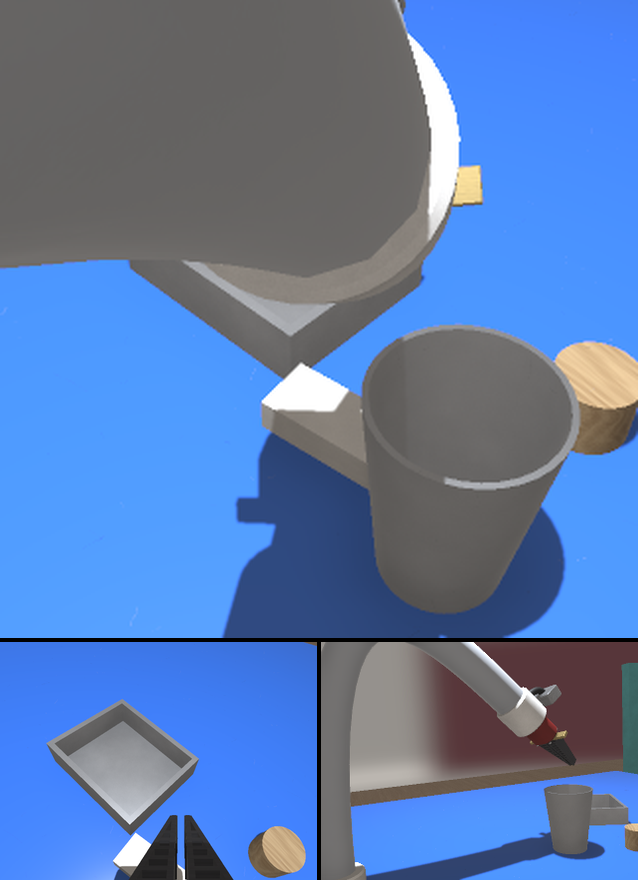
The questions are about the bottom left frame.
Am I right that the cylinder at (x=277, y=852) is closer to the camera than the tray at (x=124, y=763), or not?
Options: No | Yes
Yes
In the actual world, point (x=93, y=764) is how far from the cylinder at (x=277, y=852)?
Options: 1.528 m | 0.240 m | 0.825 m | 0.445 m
0.240 m
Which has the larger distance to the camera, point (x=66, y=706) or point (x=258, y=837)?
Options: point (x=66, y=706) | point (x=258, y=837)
point (x=66, y=706)
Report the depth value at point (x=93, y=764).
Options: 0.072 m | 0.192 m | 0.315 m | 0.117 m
0.315 m
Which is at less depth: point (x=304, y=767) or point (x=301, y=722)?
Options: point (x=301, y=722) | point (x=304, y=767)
point (x=304, y=767)
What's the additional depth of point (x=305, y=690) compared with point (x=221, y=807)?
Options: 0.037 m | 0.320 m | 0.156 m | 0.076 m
0.156 m
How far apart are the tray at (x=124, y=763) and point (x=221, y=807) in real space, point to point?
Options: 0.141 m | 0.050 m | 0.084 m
0.141 m
